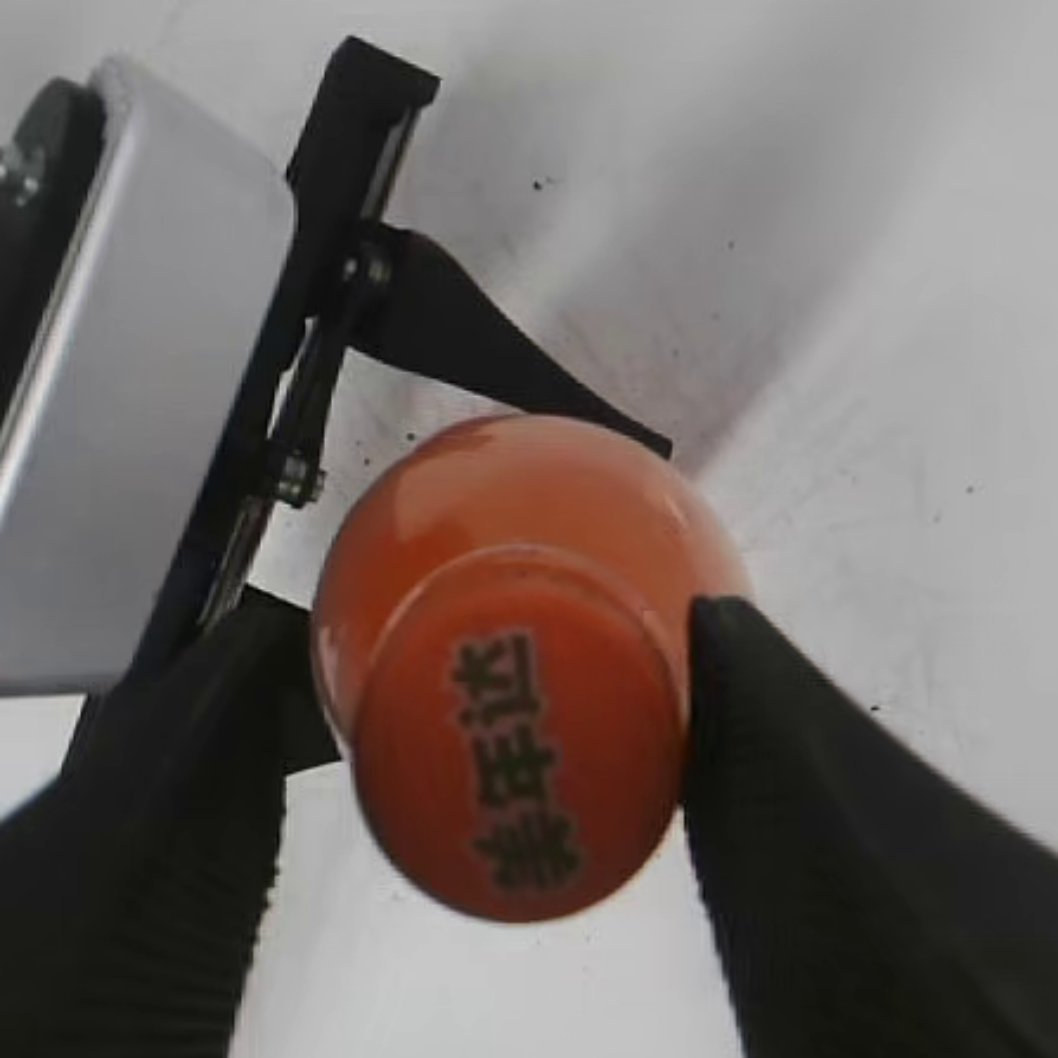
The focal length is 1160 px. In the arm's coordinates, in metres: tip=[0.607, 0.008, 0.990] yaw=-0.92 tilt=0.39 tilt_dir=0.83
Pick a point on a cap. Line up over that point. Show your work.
Cap: pixel (517, 737)
Going straight down, the gripper lands at: (486, 698)
Gap right in the picture ≈ 0.004 m
Gap up in the picture ≈ 0.002 m
Picture right, in the arm's axes = (cos(yaw), sin(yaw)) = (cos(-0.92), sin(-0.92)) = (0.606, -0.796)
Picture up, in the arm's axes = (-sin(yaw), cos(yaw)) = (0.796, 0.606)
Move = gap right · picture right + gap up · picture up = 0.004 · (0.606, -0.796) + 0.002 · (0.796, 0.606) = (0.004, -0.002) m
New position = tip + move = (0.607, 0.008) + (0.004, -0.002) = (0.611, 0.006) m
Length of the move = √(0.004² + (-0.002)²) = 0.004 m
Lined up already (within 0.02 m)? 0.004 < 0.02, so yes
